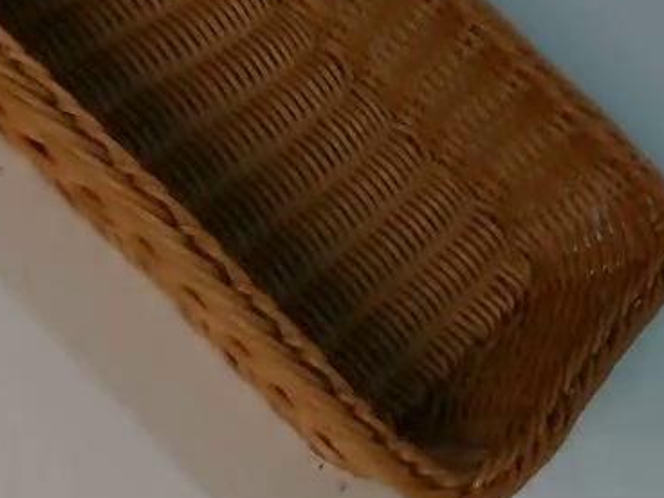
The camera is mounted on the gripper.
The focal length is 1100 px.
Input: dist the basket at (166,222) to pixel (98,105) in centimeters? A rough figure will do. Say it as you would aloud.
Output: Eleven centimetres.
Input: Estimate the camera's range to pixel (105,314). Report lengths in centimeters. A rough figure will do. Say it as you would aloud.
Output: Forty centimetres.
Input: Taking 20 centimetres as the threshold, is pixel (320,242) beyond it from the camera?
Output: Yes.
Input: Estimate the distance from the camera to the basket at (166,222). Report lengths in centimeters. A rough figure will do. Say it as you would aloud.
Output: Thirty-five centimetres.
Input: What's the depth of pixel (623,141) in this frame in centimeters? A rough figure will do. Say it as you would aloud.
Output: Forty-five centimetres.
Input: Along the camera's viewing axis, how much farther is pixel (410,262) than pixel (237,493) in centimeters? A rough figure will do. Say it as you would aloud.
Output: Eight centimetres.
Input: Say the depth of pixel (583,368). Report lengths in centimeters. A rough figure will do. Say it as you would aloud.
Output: Thirty-nine centimetres.
